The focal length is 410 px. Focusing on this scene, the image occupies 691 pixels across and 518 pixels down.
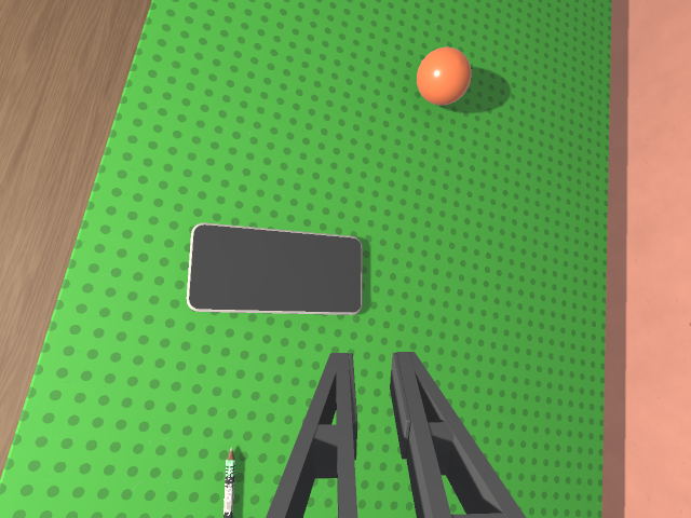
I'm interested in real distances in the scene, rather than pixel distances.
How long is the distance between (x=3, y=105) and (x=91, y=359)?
2.767 ft

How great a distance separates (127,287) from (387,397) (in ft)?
0.81

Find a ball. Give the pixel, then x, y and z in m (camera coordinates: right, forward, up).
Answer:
[444,76], at (0.099, 0.415, 0.184)

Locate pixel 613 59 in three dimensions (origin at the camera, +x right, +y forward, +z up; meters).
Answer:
(0.465, 0.715, 0.345)

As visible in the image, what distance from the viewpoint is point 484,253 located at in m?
0.46

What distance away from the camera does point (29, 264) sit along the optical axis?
2.712ft

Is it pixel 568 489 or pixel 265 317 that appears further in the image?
pixel 568 489

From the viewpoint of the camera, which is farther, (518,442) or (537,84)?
(537,84)

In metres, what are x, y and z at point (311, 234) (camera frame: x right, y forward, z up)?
(-0.032, 0.383, 0.023)

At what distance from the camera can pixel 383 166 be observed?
431 mm

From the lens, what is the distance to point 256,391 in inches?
13.87

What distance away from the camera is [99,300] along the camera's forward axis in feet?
1.06

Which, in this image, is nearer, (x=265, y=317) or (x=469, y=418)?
(x=265, y=317)

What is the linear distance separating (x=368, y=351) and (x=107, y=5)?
1.05 m

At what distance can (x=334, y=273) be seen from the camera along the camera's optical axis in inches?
15.14

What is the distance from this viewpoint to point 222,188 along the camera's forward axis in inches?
14.53

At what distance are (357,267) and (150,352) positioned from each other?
0.628 ft

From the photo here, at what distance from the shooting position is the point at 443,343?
1.387 ft

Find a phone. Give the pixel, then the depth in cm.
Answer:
(273, 271), 36.5 cm
